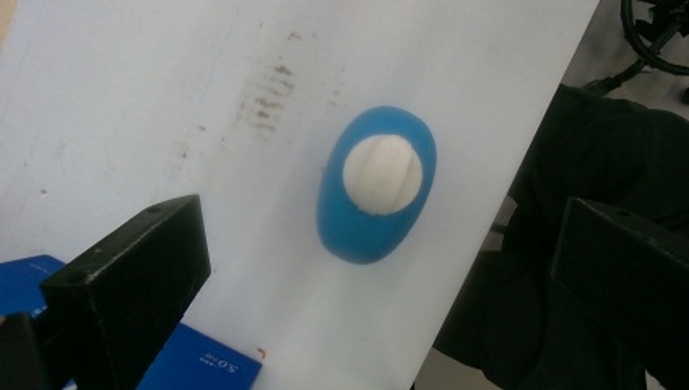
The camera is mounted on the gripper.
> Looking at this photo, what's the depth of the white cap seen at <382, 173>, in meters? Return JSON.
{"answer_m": 0.139}
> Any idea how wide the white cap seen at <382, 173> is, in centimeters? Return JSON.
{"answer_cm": 3.2}
